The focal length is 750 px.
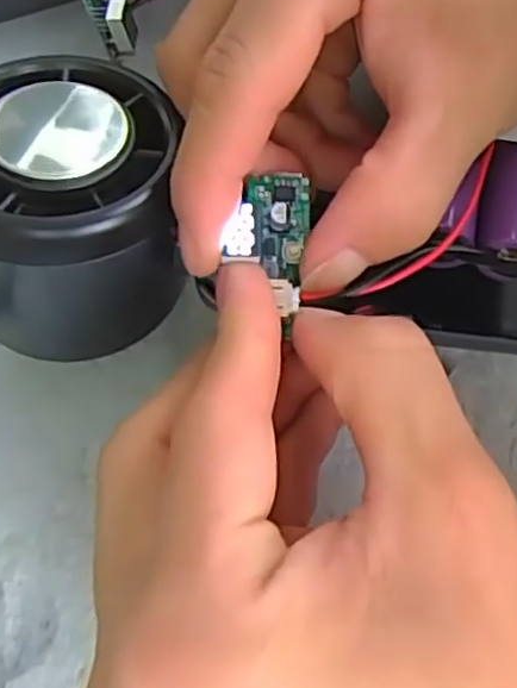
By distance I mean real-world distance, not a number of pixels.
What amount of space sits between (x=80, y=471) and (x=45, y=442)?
0.49 inches

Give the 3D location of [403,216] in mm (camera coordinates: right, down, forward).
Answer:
(30, -26, 148)

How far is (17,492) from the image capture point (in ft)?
0.690

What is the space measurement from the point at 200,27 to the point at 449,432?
0.099m

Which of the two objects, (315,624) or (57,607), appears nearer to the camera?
(315,624)

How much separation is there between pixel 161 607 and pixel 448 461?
49 mm

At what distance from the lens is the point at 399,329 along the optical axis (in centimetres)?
13.7

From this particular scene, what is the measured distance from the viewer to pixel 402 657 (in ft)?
0.367

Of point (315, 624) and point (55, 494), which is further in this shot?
point (55, 494)

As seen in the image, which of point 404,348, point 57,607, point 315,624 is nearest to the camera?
point 315,624

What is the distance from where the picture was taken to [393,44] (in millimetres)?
146

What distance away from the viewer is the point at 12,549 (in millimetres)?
206

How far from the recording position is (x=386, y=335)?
135 millimetres

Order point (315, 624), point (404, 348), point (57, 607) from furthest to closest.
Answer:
point (57, 607) → point (404, 348) → point (315, 624)

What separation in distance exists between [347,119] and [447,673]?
0.136 meters

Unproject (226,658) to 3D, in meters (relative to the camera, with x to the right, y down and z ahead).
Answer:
(-0.003, 0.040, 0.109)

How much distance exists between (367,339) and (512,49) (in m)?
0.072

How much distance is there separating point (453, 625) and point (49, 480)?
0.125m

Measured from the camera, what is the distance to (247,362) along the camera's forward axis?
5.49 inches

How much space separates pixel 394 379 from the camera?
0.132 m

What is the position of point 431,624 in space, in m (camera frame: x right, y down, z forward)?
(0.025, 0.039, 0.115)

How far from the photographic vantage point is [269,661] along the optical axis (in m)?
0.110
